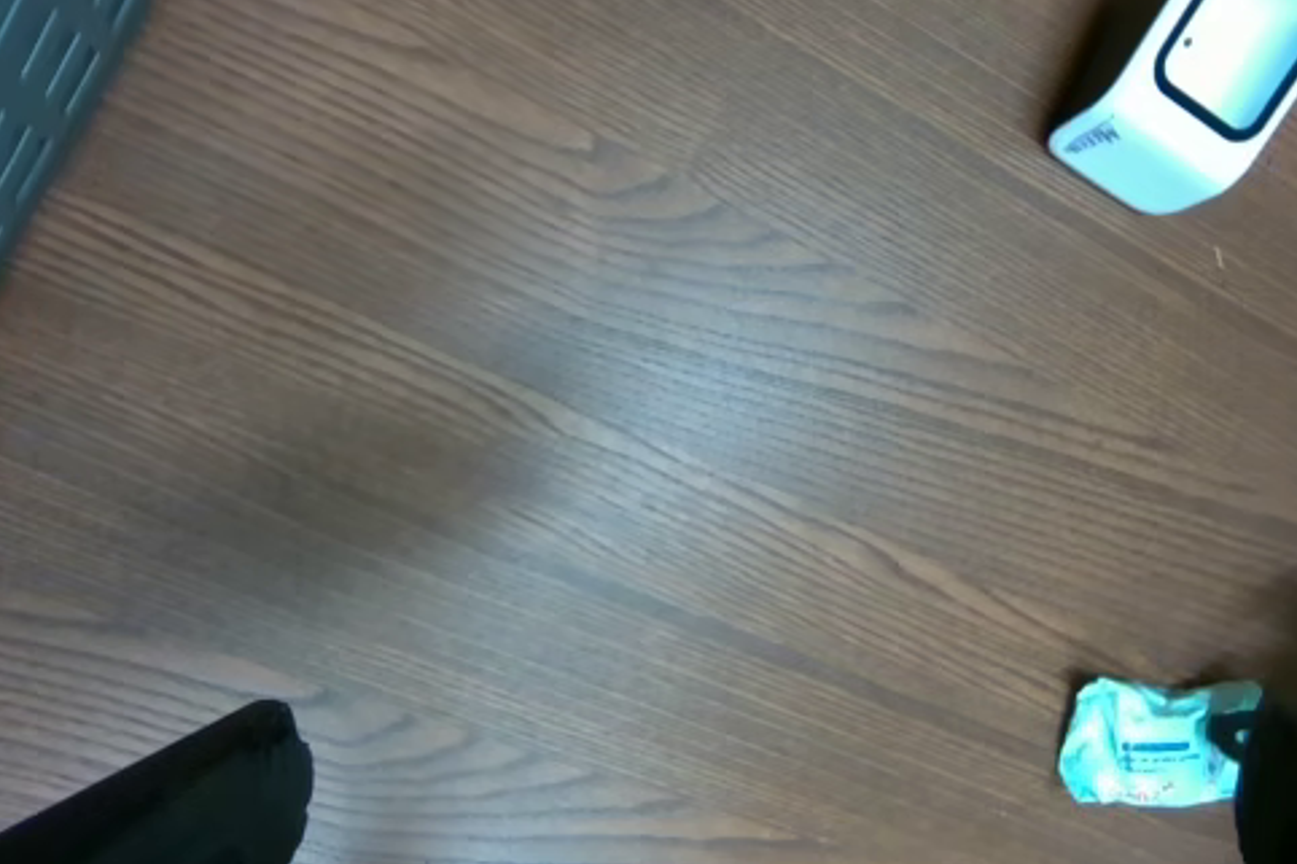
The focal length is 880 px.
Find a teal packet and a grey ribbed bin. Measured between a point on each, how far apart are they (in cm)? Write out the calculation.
Teal packet: pixel (1142, 760), depth ~ 50.2 cm
Grey ribbed bin: pixel (1, 33), depth ~ 25.8 cm
Difference across the image ~ 54.9 cm
Depth difference = 50.2 - 25.8 = 24.4 cm
Straight-line distance = sqrt(difference across the image**2 + depth difference**2) = sqrt(54.9**2 + 24.4**2) = 60.1 cm
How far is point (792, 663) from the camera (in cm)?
45.9
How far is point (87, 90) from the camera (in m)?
0.33
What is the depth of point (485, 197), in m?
0.40
